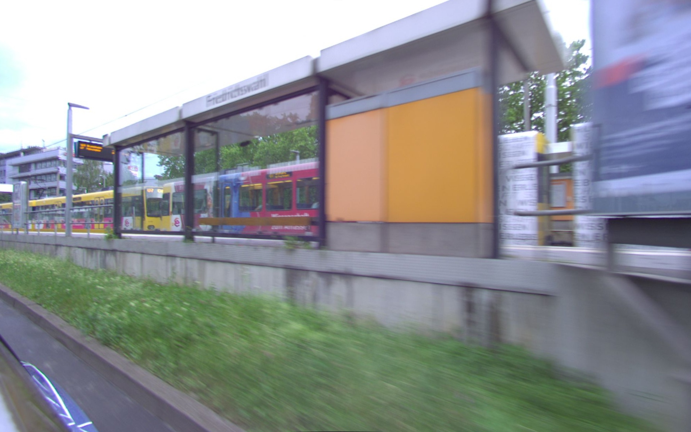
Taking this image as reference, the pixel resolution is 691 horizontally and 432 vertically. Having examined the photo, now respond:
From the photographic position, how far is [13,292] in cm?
702

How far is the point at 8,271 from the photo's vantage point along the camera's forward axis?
8827 millimetres

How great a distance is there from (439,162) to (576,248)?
5.69 feet

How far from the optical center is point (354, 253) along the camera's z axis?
14.6ft

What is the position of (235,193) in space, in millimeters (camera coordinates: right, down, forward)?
(-4486, -888, 15438)

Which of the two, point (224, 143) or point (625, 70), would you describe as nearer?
point (625, 70)

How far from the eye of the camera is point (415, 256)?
3.92 m

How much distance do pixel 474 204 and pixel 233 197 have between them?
13222 mm

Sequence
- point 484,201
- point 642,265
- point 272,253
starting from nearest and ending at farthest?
point 642,265
point 484,201
point 272,253

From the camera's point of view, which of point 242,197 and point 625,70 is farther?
point 242,197

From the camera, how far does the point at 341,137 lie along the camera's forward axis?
15.5ft

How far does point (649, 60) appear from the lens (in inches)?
80.5

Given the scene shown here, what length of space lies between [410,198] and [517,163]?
114 cm

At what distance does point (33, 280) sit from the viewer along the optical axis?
7761 mm

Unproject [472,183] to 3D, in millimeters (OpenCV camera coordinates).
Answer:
(1346, -309, 3652)

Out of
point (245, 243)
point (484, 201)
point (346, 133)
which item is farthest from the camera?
point (245, 243)

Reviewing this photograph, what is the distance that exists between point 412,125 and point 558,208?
5.54 feet

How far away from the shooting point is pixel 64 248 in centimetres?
1132

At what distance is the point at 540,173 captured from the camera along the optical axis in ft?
11.0

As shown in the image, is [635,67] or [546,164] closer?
[635,67]

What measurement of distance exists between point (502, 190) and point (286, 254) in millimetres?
3009

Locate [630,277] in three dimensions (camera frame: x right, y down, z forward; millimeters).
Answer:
(1844, 386, 2280)

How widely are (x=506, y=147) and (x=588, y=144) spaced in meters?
1.03
